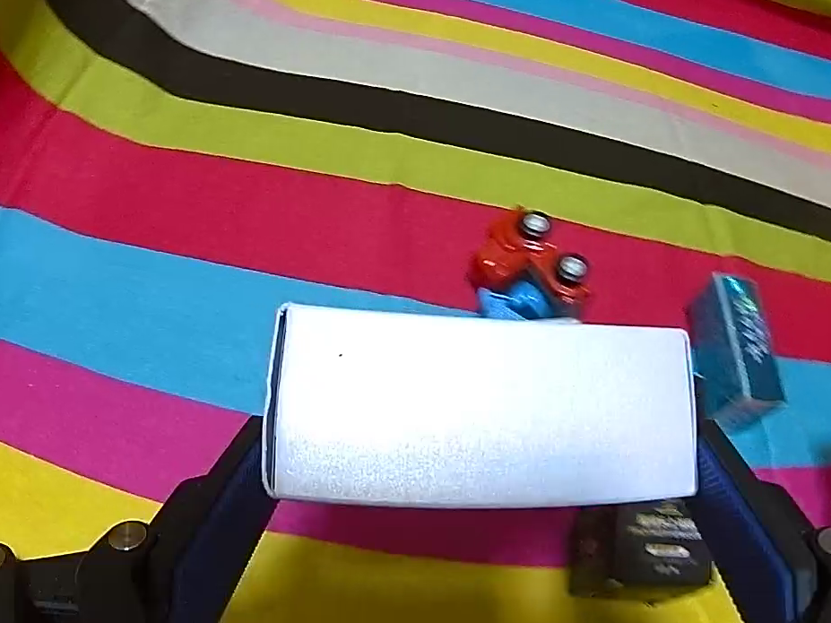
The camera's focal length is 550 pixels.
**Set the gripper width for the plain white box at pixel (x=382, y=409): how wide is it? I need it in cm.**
3 cm

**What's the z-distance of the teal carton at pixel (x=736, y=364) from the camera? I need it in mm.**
219 mm

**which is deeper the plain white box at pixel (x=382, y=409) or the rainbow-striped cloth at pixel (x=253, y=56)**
the rainbow-striped cloth

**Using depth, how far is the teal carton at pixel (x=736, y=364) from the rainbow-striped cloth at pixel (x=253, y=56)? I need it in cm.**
33 cm

